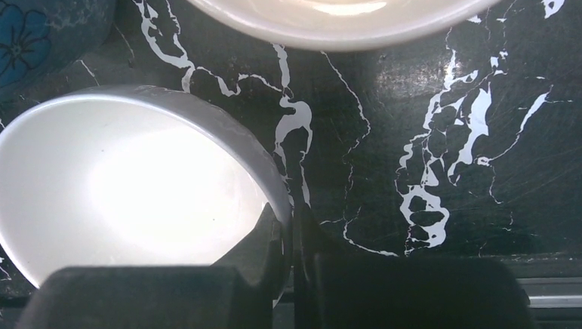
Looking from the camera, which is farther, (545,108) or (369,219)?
(369,219)

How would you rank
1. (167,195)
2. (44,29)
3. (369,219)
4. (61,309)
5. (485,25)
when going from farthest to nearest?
1. (369,219)
2. (167,195)
3. (485,25)
4. (44,29)
5. (61,309)

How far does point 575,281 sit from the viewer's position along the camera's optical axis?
0.619 feet

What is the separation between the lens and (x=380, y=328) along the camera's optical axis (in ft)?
0.096

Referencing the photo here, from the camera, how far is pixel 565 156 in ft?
0.513

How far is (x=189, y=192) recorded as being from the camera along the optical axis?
0.159 m

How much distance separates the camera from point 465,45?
0.462ft

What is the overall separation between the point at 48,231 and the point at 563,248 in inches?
10.30

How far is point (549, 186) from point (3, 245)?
0.251 m

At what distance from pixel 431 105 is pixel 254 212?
0.098 m

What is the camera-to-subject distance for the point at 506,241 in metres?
0.183

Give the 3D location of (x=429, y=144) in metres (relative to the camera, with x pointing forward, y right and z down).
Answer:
(0.163, 0.070, -0.010)

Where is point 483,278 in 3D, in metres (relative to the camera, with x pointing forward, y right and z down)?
(0.032, 0.019, 0.011)

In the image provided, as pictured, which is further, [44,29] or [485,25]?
[485,25]

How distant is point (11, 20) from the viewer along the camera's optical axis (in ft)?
0.303

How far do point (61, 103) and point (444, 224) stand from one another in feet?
0.611

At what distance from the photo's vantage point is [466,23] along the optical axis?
5.40 inches

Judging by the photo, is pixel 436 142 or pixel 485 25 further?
pixel 436 142

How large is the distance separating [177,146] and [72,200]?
54mm

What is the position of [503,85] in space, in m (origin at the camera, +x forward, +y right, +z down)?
(0.146, 0.096, -0.036)

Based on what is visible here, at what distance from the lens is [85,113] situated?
0.120 meters

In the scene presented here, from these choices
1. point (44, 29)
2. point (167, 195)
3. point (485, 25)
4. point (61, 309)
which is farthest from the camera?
point (167, 195)

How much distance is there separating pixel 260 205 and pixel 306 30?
0.107 m
